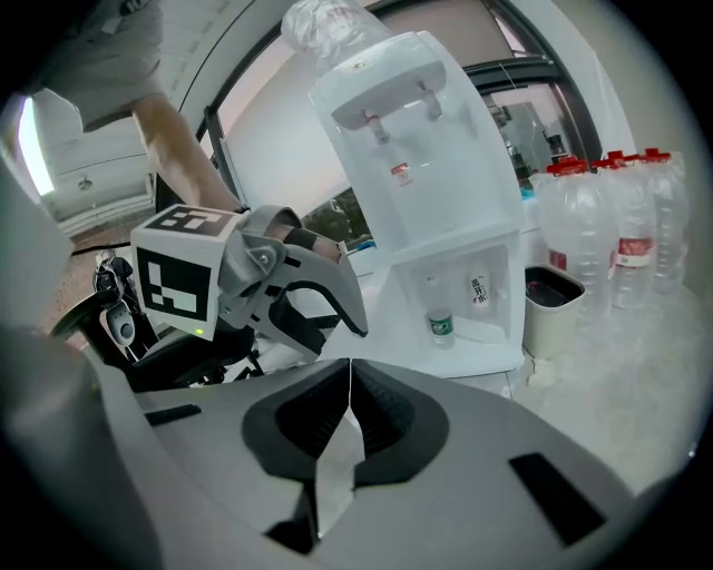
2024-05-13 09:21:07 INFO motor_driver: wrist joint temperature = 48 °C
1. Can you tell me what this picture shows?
A wide-angle view over a gray gripper shows a white water dispenser by a window, large clear bottles and a small bin to the right, and a person's arm with another gripper-like device to the left.
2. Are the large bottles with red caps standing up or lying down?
They are standing upright.
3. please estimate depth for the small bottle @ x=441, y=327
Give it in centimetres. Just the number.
42.3
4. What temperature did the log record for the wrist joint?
48 °C
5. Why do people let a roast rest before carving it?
Resting helps the meat hold on to its juices when it is cut.
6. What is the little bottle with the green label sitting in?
The white dispenser's lower compartment
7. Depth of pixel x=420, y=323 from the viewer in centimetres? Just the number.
45.5
